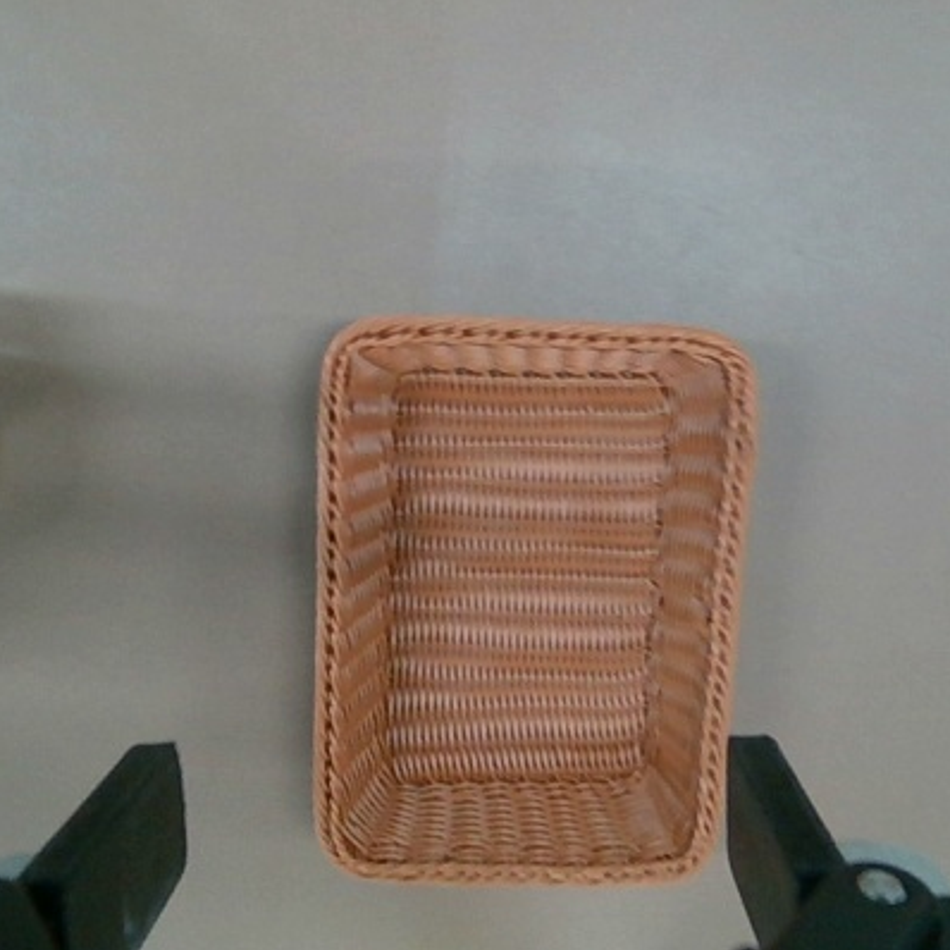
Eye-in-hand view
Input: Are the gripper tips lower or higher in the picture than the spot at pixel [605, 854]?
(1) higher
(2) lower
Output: 1
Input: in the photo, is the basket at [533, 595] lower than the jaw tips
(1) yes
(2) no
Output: 2
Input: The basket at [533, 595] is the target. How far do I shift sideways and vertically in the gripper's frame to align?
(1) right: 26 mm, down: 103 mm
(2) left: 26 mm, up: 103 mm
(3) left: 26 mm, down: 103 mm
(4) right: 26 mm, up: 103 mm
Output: 1
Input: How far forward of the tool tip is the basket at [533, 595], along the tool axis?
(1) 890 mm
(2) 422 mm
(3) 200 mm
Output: 2
